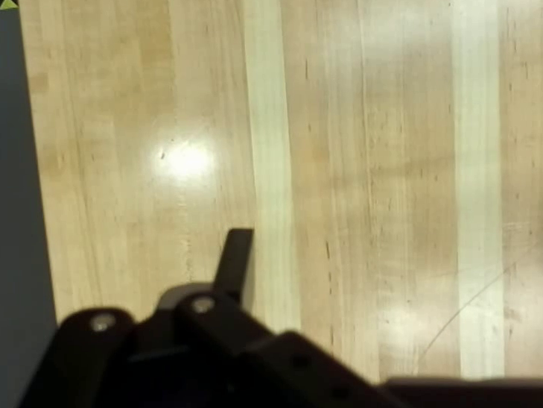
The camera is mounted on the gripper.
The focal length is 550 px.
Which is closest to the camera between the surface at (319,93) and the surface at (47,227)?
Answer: the surface at (319,93)
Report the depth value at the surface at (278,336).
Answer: around 9.6cm
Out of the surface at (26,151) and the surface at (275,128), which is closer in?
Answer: the surface at (275,128)
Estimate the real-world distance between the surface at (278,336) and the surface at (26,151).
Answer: around 177.5cm
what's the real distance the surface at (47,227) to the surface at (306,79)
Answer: around 23.9cm
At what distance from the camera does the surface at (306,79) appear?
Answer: around 35.4cm
